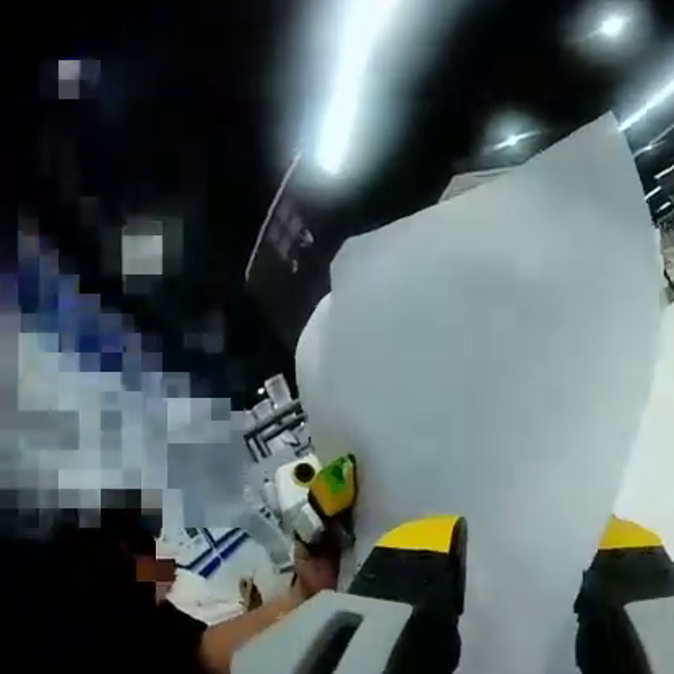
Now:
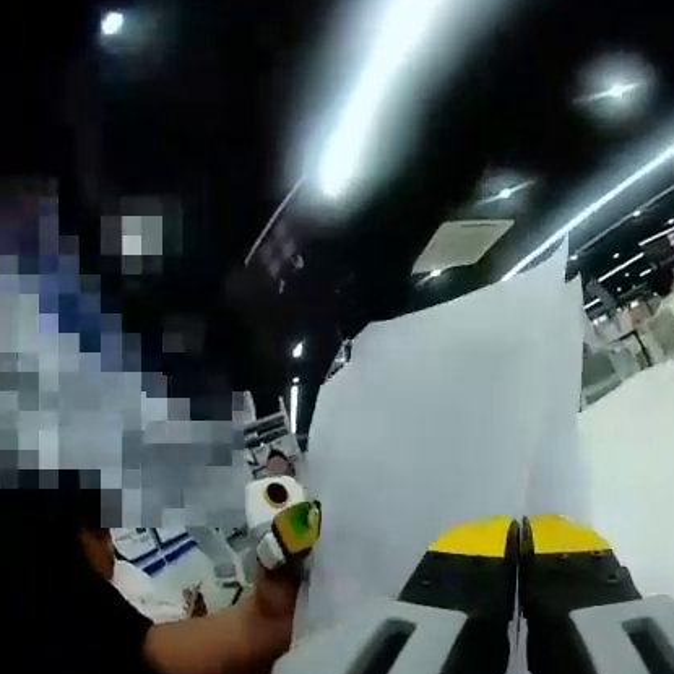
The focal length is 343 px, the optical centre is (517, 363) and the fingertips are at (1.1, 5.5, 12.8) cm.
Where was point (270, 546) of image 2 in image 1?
[308, 517]
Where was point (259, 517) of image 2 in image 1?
[291, 498]
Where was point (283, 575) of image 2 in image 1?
[321, 547]
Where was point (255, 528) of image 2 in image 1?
[289, 509]
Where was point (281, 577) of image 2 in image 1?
[319, 549]
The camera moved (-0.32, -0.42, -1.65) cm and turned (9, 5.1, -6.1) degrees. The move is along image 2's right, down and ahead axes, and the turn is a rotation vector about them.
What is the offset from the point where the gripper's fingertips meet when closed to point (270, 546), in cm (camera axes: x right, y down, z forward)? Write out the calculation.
Same point in image 1: (308, 517)
Lens distortion: too large to triangulate
Estimated depth ≈ 16.1 cm
Right of the camera ≈ -16.7 cm
Down from the camera ≈ 12.4 cm
Offset = (right, down, depth) − fingertips = (-16.7, 12.4, 16.1) − (1.1, 5.5, 12.8) = (-17.8, 6.9, 3.3) cm
Is that point where the fingertips would close? no
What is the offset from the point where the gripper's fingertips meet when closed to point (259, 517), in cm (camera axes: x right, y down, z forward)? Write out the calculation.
Same point in image 1: (291, 498)
Lens distortion: too large to triangulate
Estimated depth ≈ 20.3 cm
Right of the camera ≈ -21.6 cm
Down from the camera ≈ 12.8 cm
Offset = (right, down, depth) − fingertips = (-21.6, 12.8, 20.3) − (1.1, 5.5, 12.8) = (-22.7, 7.3, 7.5) cm
Is that point where the fingertips would close? no
